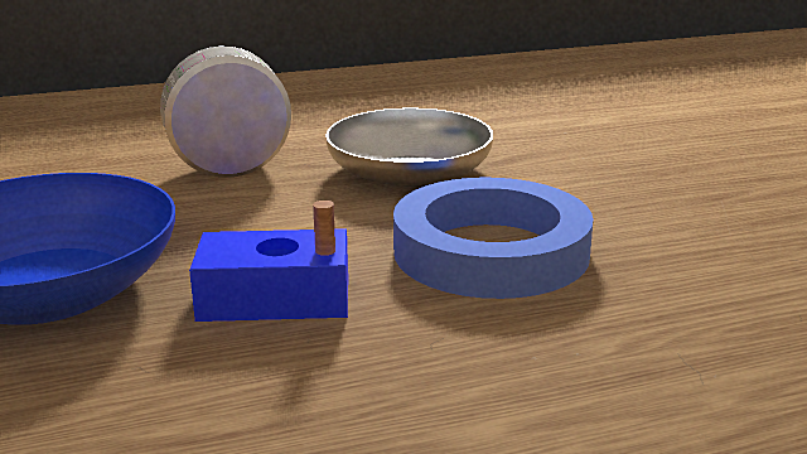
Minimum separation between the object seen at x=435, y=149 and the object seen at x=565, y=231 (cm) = 2.3
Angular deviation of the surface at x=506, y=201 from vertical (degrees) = 0
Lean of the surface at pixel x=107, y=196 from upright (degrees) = 28
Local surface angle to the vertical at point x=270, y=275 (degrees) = 0
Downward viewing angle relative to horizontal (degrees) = 24
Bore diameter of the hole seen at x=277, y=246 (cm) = 2.2
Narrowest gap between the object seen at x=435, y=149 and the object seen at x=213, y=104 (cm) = 2.5
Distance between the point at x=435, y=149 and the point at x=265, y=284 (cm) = 25.3
